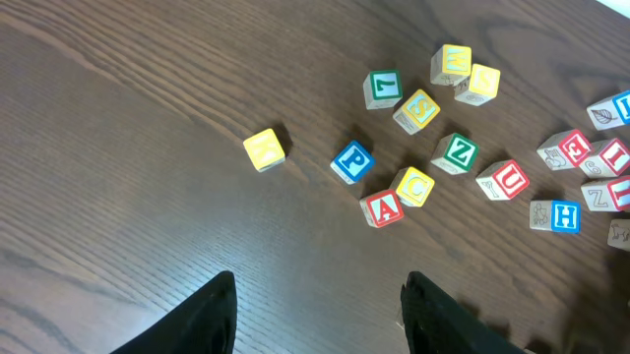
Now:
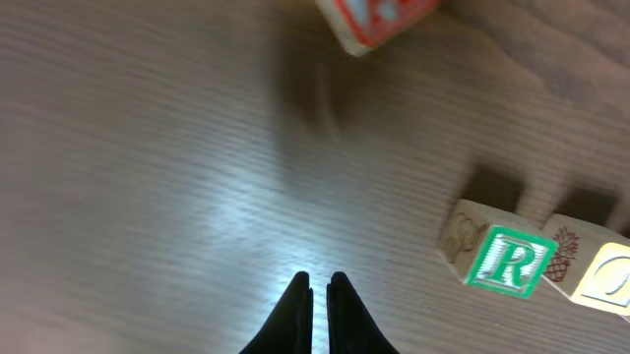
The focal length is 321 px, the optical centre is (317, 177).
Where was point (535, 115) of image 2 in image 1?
[442, 264]
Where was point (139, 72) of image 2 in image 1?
[281, 214]
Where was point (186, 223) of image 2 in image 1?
[280, 285]
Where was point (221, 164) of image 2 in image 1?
[305, 260]
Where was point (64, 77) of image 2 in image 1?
[250, 210]
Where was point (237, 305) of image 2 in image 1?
[292, 336]
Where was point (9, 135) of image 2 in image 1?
[216, 229]
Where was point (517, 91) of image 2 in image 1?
[434, 252]
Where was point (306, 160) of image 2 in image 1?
[342, 265]
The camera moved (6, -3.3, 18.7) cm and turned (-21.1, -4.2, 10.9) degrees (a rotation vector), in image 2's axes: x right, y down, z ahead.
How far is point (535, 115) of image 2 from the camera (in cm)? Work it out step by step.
Same point in image 1: (442, 264)
Lens distortion: small
With the camera's turn undone = (442, 264) rotated by (21.1, 4.2, -10.9) degrees = (471, 117)
Shift in x = 471 − 535 = -64 px
Pixels from centre = 471 − 317 = 154 px
Depth = (focal length × move right − pixels from centre × move ahead) / shift = (321 × 6 − 154 × 18.7) / (-64) = (1926 − 2879.8) / (-64) = -953.8 / (-64) = 14.9 cm
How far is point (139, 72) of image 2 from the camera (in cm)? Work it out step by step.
Same point in image 1: (281, 214)
Lens distortion: small
With the camera's turn undone = (281, 214) rotated by (21.1, 4.2, -10.9) degrees = (301, 99)
Shift in x = 301 − 139 = 162 px
Pixels from centre = 301 − 317 = -16 px
Depth = (focal length × move right − pixels from centre × move ahead) / shift = (321 × 6 − (-16) × 18.7) / 162 = (1926 − (-299.2)) / 162 = 2225.2 / 162 = 13.7 cm
